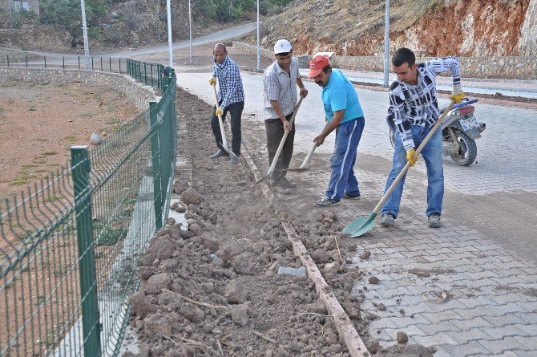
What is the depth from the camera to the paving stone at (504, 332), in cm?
412.5
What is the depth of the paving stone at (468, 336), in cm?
406.6
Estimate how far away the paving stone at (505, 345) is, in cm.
393.4
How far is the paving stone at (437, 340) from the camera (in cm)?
402.7
